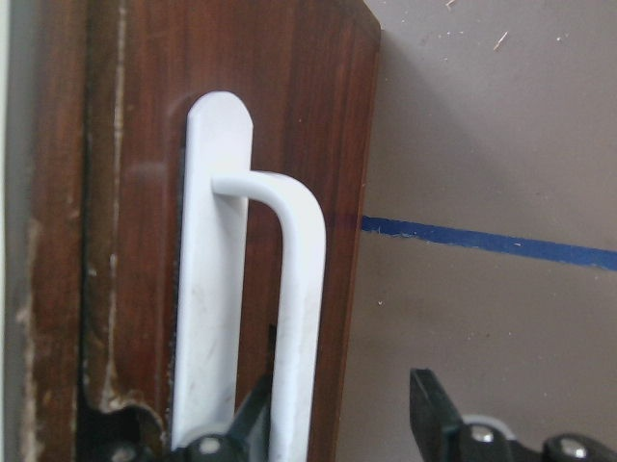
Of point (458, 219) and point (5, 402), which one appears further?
point (458, 219)

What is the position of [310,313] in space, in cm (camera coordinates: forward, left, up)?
(12.6, 0.0, -2.3)

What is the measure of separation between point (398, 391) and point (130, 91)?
0.232 m

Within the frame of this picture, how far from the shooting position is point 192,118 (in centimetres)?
12.4

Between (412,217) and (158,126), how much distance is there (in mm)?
178

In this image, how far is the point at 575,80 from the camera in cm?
22.2

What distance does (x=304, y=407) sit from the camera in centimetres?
13.3

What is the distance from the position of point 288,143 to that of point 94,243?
0.094 m

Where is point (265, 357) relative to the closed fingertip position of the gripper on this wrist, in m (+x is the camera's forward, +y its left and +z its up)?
(0.023, 0.030, 0.007)

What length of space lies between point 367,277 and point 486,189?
0.282 feet

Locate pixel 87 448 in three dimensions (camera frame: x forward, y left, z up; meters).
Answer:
(0.111, 0.055, -0.054)

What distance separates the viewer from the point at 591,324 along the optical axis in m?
0.225

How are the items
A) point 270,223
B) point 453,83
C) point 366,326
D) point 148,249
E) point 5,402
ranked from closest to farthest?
point 5,402 → point 148,249 → point 270,223 → point 453,83 → point 366,326

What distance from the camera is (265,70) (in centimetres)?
15.8

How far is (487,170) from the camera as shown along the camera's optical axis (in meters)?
0.243

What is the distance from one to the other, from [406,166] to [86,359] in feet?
0.664

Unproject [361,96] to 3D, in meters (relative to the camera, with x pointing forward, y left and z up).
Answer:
(0.248, -0.028, 0.075)

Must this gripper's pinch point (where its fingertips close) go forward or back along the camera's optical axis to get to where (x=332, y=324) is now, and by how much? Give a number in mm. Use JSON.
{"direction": "forward", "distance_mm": 91}

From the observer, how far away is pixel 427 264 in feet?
0.855

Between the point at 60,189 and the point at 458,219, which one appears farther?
the point at 458,219

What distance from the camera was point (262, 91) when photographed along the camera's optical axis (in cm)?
15.8

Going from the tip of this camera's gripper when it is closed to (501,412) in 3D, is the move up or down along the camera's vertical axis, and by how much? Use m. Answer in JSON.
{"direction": "down", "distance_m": 0.042}

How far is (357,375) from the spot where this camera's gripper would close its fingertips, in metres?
0.130

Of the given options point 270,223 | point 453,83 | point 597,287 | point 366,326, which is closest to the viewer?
point 270,223

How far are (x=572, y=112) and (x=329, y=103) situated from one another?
0.123 m

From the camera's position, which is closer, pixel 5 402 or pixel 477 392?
pixel 5 402

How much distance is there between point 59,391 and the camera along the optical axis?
10.1 cm
